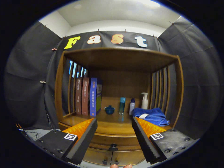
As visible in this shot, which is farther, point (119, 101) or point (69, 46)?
point (69, 46)

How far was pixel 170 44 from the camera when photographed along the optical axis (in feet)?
2.62

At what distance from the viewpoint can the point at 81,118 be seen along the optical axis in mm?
376

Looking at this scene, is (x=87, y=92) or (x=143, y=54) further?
(x=87, y=92)

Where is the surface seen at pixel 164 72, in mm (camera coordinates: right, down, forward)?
(357, -97, 428)

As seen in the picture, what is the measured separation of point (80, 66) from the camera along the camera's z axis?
519 millimetres

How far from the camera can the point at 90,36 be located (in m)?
1.12

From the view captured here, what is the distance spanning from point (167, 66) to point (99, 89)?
1.607 feet

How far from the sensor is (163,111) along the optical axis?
38.7cm

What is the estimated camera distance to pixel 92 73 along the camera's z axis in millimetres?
645

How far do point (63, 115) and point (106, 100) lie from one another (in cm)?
37.4

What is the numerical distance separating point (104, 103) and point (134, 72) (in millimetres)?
387

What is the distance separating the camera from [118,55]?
364 millimetres

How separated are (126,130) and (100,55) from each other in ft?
1.44

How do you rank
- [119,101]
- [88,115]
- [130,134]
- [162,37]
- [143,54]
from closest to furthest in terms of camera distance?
[130,134]
[143,54]
[88,115]
[119,101]
[162,37]

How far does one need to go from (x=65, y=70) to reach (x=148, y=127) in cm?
126.8

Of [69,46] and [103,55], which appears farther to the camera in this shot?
[69,46]

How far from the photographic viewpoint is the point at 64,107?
981mm

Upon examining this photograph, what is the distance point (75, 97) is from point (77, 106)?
0.06 metres

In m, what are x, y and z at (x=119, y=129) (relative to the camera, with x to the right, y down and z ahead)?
(0.031, 0.237, 0.290)

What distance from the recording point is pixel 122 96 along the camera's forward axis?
0.60 metres

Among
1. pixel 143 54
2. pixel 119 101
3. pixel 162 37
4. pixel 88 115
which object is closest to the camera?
pixel 143 54

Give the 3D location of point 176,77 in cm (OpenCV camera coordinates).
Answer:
(30.6, -3.8, 26.3)
